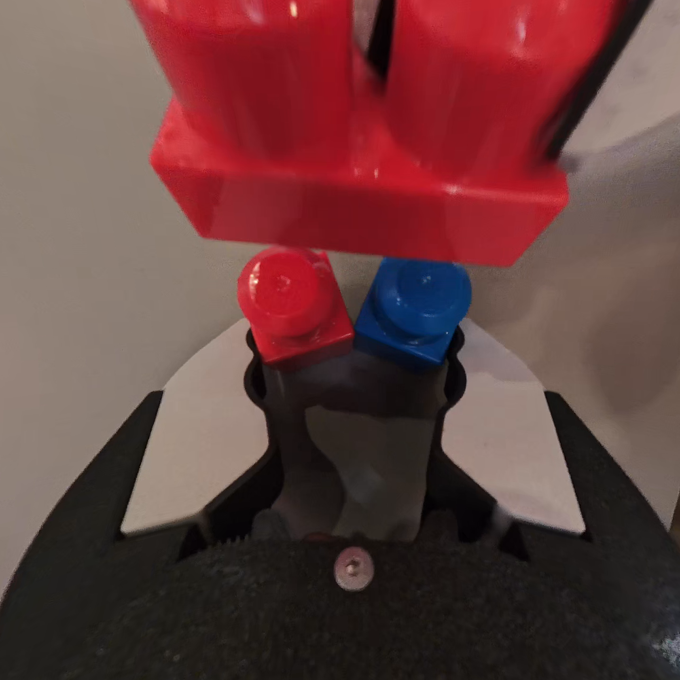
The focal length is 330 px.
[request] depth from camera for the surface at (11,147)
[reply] 0.166 meters.
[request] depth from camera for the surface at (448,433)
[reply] 0.074 meters.
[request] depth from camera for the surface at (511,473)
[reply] 0.065 meters.
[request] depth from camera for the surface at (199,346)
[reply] 0.146 meters.
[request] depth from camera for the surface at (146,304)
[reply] 0.150 meters.
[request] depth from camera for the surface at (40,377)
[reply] 0.145 meters.
